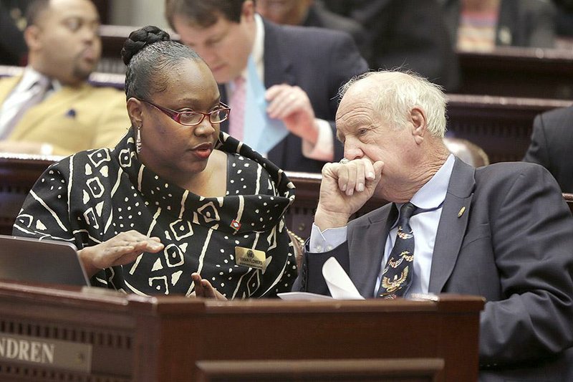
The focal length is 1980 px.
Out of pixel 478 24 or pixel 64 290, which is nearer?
pixel 64 290

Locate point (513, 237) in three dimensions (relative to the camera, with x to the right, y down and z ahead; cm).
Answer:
(53, 11, 461)

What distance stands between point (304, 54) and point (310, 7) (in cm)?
298

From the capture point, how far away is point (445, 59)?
1195 centimetres

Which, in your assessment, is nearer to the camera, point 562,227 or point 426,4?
point 562,227

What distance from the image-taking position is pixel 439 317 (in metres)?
3.69

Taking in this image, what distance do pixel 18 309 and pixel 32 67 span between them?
6050 mm

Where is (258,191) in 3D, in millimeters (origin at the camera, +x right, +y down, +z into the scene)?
(-70, 0, 5031)

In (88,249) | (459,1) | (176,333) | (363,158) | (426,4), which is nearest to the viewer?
(176,333)

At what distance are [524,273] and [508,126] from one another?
191 inches

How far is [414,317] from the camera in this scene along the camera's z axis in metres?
3.67

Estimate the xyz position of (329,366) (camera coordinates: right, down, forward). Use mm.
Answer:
(77, 316, 3576)

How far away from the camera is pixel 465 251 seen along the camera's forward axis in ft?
15.4

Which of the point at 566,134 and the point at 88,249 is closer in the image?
the point at 88,249

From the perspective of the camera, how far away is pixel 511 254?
4582 millimetres

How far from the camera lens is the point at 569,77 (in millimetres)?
12523

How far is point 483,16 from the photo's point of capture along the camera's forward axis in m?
15.6

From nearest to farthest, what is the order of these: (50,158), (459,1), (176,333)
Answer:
1. (176,333)
2. (50,158)
3. (459,1)

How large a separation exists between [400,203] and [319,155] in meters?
2.24

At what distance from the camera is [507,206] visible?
472 centimetres

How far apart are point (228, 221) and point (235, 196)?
0.09 metres

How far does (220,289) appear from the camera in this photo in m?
4.76

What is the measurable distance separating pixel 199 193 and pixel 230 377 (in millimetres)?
1472
